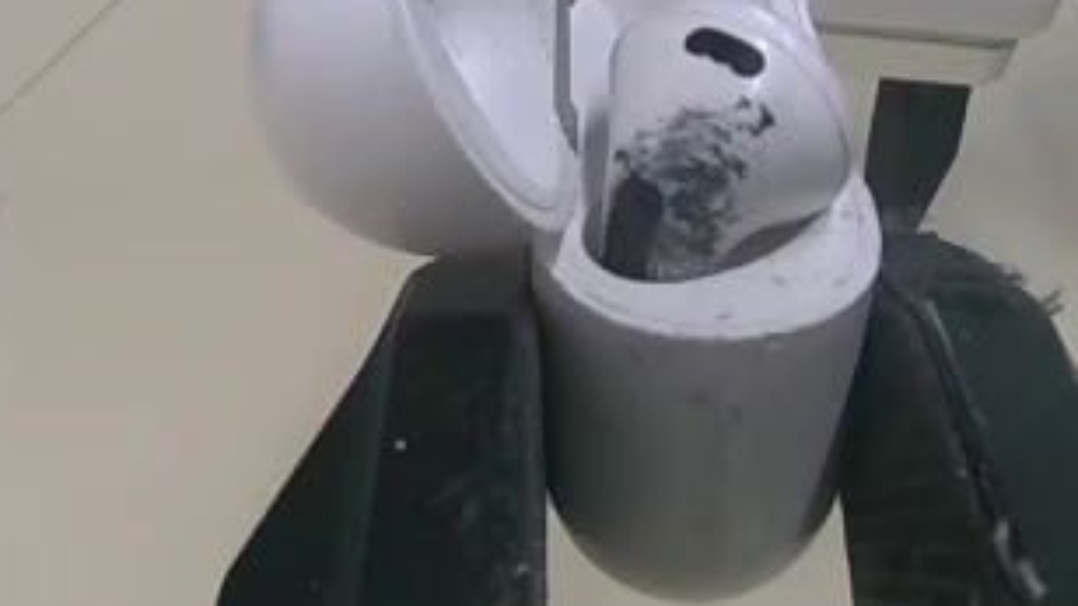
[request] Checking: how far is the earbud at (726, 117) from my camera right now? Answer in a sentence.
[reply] The z-distance from the camera to the earbud at (726, 117) is 3.0 inches.
